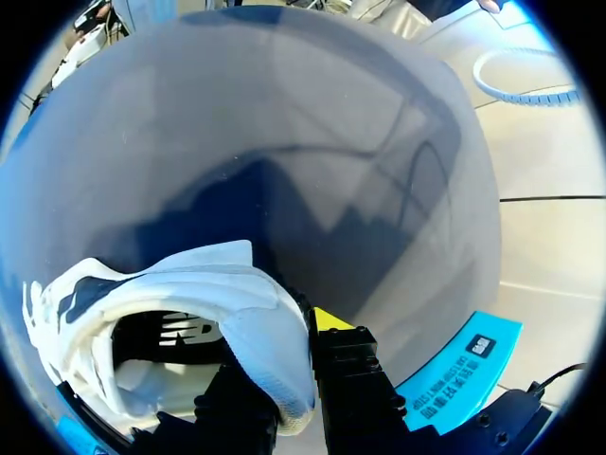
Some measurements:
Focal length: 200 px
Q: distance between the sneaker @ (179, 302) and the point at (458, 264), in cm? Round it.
Approx. 37 centimetres

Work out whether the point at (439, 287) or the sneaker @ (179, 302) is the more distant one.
The point at (439, 287)

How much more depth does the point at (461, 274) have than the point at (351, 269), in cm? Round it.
Approx. 7 centimetres

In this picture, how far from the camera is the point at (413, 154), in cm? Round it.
Approx. 22 centimetres

